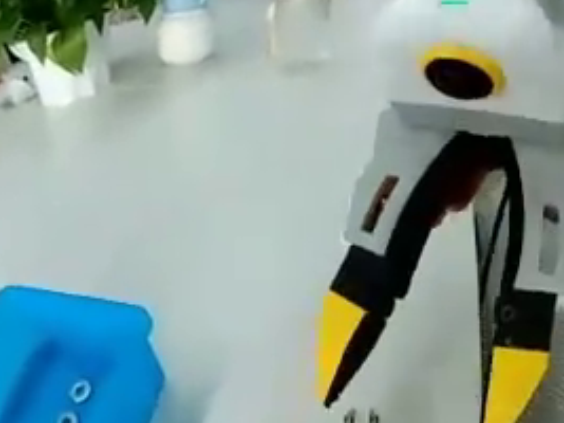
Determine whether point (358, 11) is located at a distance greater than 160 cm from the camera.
No.
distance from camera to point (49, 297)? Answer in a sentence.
Measured from the camera, point (49, 297) is 24.2 cm away.
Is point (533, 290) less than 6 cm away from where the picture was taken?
No.
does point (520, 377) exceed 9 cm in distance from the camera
Yes.
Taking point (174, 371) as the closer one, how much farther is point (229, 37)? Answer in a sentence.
The front-to-back separation from point (174, 371) back to point (229, 37) is 63.7 cm.
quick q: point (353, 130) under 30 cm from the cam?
No.
